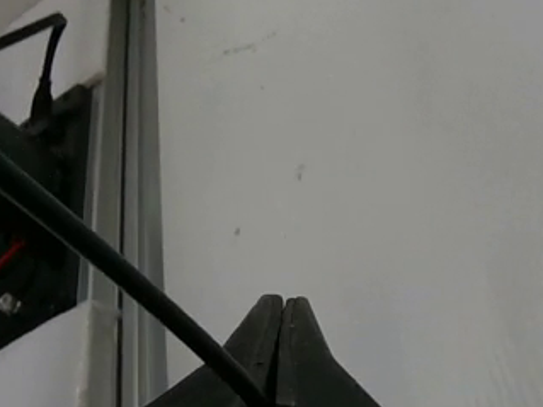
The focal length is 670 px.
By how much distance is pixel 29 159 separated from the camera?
0.41m

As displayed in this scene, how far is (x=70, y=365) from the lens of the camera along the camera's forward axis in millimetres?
324

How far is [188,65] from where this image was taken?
1.442 feet

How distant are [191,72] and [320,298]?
0.21 m

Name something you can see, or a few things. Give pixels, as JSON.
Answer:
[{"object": "thin black cable", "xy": [5, 164]}]

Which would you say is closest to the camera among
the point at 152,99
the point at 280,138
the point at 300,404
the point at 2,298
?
the point at 300,404

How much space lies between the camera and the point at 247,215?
0.32 m

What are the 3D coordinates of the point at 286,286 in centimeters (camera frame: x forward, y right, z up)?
(28.3, 0.7, -3.5)

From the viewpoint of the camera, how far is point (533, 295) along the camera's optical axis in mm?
217

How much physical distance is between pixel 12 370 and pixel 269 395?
296 millimetres

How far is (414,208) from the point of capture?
10.49 inches

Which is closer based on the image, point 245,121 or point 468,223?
point 468,223

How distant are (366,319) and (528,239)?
6.6 centimetres

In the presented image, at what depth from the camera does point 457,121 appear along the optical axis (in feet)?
0.92

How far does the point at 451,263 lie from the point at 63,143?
30.5 cm

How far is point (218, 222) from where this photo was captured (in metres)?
0.33

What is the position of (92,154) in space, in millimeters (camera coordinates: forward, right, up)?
(432, -113, 31)

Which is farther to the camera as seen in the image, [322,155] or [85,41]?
[85,41]
